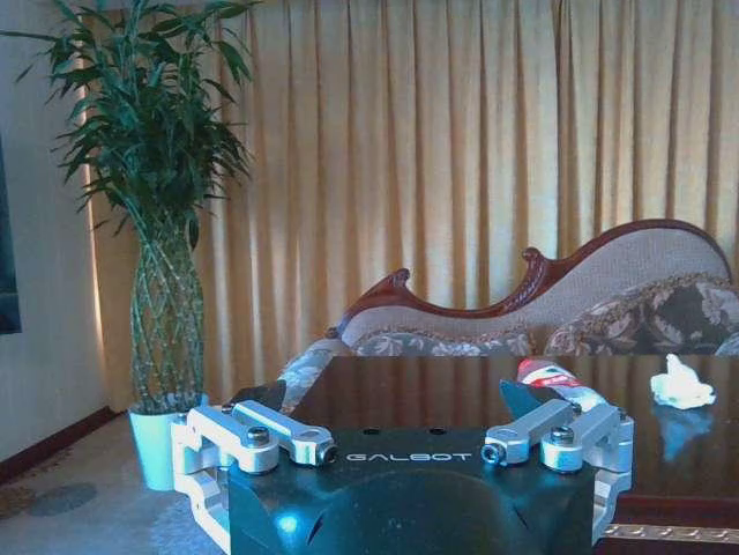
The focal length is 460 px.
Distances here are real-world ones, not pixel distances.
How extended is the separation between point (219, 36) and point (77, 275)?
154.6 centimetres

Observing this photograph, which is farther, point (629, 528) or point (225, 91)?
point (225, 91)

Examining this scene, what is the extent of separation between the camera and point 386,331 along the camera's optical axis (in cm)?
180.4

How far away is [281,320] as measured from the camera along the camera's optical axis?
2.63 meters

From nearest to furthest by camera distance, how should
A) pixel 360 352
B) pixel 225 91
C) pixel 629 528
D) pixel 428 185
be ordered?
1. pixel 629 528
2. pixel 360 352
3. pixel 225 91
4. pixel 428 185

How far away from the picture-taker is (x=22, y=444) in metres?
2.15

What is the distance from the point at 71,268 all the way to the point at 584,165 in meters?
2.84

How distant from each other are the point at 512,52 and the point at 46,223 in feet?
8.46

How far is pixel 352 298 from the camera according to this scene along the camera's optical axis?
8.439 ft

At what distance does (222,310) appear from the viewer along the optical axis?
2618mm

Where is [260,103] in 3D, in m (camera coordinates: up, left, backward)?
(0.999, 0.621, -2.519)

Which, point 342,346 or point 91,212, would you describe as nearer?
point 342,346

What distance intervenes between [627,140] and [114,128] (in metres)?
2.46

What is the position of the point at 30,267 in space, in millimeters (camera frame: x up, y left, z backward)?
(76, 1675, -2208)

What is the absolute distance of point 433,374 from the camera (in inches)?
28.89

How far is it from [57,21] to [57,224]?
1.07 metres

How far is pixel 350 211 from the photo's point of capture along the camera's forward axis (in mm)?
2531

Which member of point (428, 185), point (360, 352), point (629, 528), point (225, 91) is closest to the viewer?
point (629, 528)

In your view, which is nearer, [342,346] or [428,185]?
[342,346]

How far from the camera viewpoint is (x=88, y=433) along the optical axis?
2.53 m

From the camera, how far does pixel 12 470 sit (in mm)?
2074

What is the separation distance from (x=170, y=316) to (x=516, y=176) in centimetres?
188.1

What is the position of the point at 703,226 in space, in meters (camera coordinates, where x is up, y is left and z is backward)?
(0.301, -1.752, -2.382)
